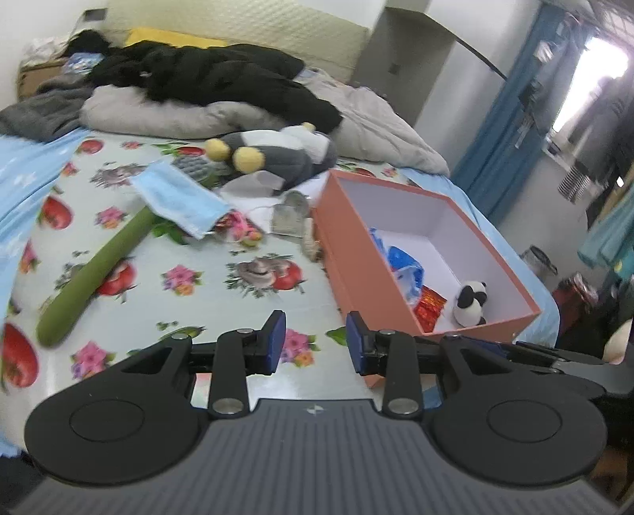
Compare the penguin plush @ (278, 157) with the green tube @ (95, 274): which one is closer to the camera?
The green tube

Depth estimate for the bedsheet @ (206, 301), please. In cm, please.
36.7 centimetres

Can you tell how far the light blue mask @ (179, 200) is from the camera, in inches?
17.1 inches

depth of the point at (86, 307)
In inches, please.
11.1 inches

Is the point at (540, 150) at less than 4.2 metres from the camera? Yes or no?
Yes

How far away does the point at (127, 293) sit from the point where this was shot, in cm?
32.5 centimetres

